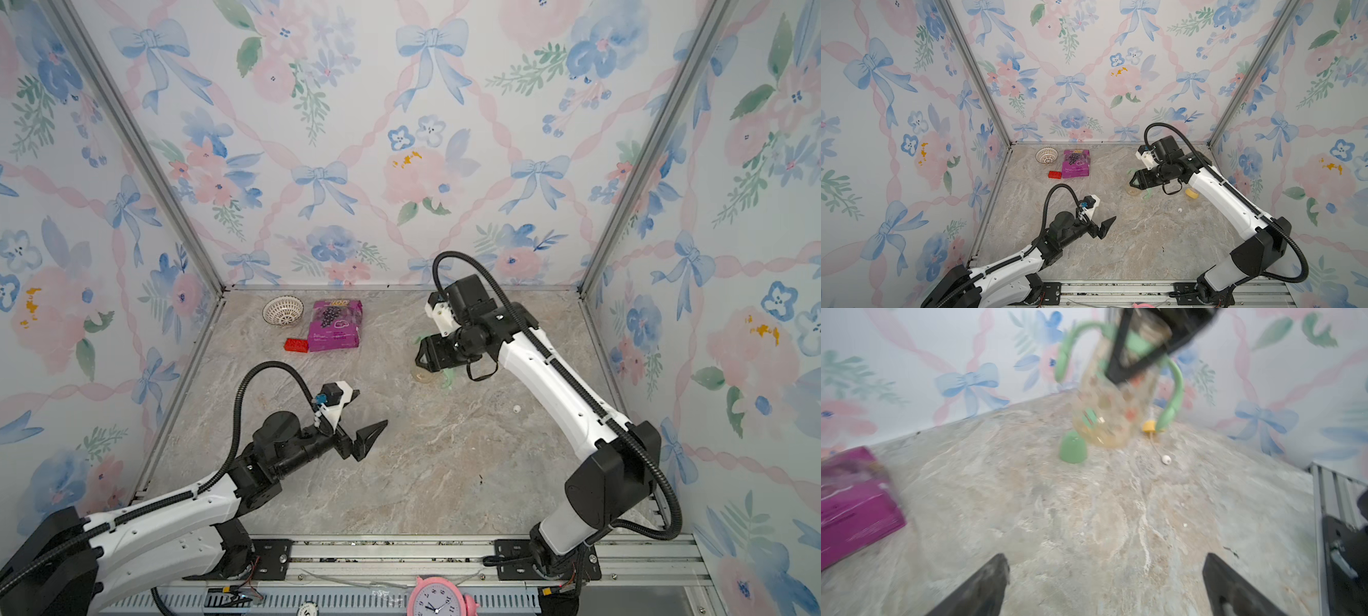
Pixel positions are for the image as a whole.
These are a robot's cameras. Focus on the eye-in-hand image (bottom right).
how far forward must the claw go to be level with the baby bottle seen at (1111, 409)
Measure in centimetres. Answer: 12.2 cm
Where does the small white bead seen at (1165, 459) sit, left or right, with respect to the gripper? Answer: right
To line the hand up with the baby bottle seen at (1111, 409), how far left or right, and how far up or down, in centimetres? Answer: 0.5 cm to the right, 3.1 cm up
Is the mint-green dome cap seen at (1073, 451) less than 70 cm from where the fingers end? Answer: yep
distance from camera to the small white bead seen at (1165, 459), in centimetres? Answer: 47.2 cm
